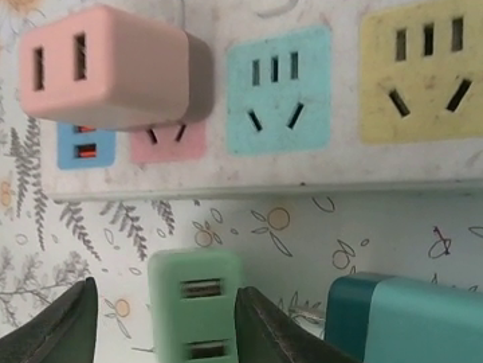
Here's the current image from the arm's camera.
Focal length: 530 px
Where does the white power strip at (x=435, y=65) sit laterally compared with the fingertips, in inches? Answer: 2.5 inches to the right
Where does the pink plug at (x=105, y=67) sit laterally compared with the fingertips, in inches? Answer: 0.6 inches to the left
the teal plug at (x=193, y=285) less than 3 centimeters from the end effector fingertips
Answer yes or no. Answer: yes
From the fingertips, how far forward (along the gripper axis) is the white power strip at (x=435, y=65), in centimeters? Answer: 2.9 centimeters
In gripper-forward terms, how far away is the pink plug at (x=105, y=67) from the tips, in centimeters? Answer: 3.5 centimeters
